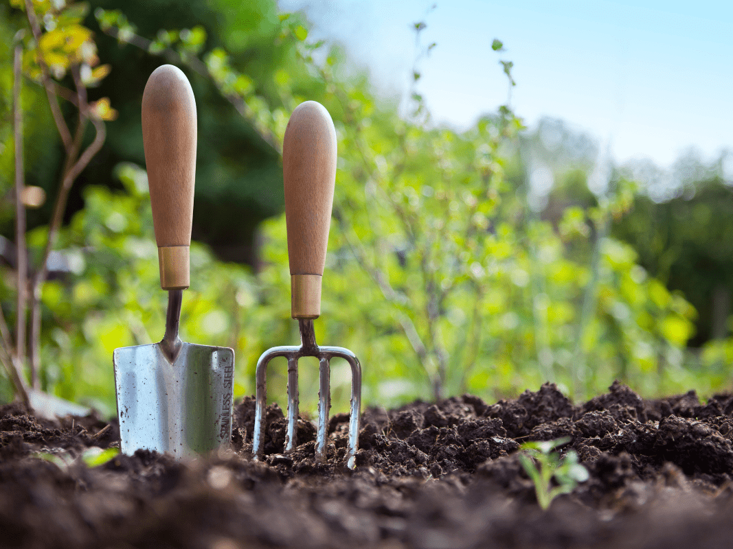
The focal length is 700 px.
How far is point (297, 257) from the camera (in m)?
0.440
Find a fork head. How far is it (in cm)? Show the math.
Position in the image: (323, 393)
Endpoints: (303, 318), (317, 460)
Size in the image = √((317 - 303)² + (460 - 318)²) = 143 px
Actual size ≈ 9.2 cm
Distance = focal length · actual size / size in the image = 700 · 9.2 / 143 = 45.0 cm
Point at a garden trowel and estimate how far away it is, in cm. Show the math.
Position in the image: (172, 366)
Endpoints: (170, 65), (175, 454)
Size in the image = √((175 - 170)² + (454 - 65)²) = 389 px
Actual size ≈ 25.5 cm
Distance = focal length · actual size / size in the image = 700 · 25.5 / 389 = 45.9 cm
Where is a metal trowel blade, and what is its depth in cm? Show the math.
Position in the image: (174, 398)
Endpoints: (117, 398), (231, 399)
Size in the image = √((231 - 117)² + (399 - 398)²) = 114 px
Actual size ≈ 7.5 cm
Distance = focal length · actual size / size in the image = 700 · 7.5 / 114 = 46.1 cm
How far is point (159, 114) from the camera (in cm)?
44.1
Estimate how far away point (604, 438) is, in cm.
41.1
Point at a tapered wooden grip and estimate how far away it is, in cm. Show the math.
Position in the image: (171, 168)
Endpoints: (166, 65), (175, 287)
Size in the image = √((175 - 166)² + (287 - 65)²) = 222 px
Actual size ≈ 14.3 cm
Distance = focal length · actual size / size in the image = 700 · 14.3 / 222 = 45.1 cm
